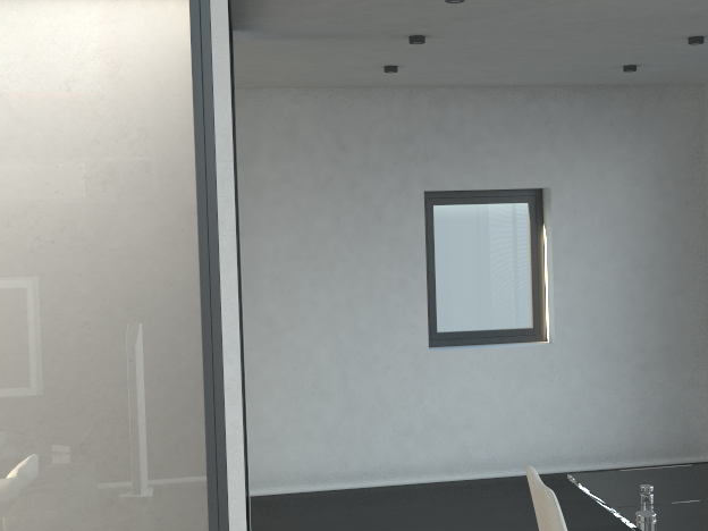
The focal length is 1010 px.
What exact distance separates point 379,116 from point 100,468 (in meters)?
4.23

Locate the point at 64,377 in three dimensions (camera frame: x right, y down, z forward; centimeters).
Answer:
(-83, 32, 297)

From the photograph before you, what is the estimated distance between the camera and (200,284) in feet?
9.83

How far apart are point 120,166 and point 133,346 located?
53cm

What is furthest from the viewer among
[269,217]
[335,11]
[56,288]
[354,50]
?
[269,217]

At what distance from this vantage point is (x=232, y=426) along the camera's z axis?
3.02 metres

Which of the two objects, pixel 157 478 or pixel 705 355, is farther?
pixel 705 355

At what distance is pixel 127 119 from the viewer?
9.72ft

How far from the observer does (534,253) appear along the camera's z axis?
23.5 feet

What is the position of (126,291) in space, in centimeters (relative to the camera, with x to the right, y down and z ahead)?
(-66, 7, 298)

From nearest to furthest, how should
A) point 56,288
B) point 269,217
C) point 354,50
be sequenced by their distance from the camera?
1. point 56,288
2. point 354,50
3. point 269,217

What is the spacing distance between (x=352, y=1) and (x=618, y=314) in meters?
3.70

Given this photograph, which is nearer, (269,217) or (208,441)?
(208,441)

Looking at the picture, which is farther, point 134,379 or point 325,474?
point 325,474

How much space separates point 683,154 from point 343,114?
245 centimetres

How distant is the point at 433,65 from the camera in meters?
5.88

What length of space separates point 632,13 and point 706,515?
2.30 metres

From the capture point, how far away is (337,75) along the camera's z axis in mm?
6202

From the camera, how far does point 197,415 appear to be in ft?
9.89

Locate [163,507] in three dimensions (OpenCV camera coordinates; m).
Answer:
(-0.56, 0.71, 3.01)

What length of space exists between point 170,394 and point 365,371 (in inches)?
154

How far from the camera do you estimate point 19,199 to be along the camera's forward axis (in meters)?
2.94

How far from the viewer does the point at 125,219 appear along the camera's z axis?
2.97 meters
